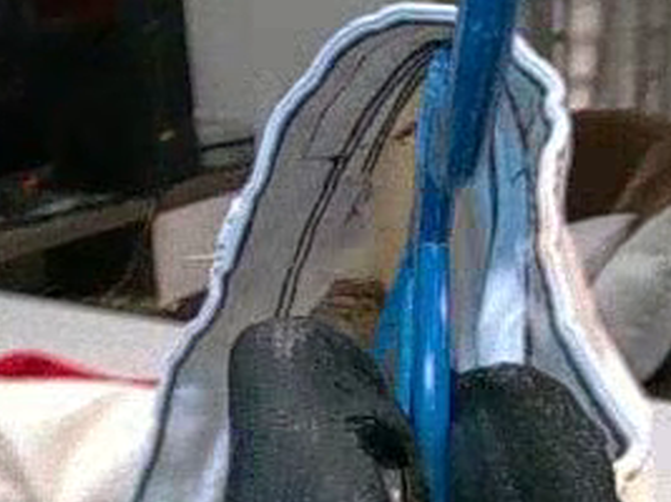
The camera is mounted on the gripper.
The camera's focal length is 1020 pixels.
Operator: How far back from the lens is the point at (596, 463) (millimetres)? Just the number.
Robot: 77
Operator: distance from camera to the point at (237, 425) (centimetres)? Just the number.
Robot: 8.0
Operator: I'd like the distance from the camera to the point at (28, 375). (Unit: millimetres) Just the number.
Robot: 706
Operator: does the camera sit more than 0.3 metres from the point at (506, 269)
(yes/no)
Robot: no
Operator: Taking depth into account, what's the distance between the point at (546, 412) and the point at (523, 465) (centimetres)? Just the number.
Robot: 0.9
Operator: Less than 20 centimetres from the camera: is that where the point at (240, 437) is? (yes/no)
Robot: yes
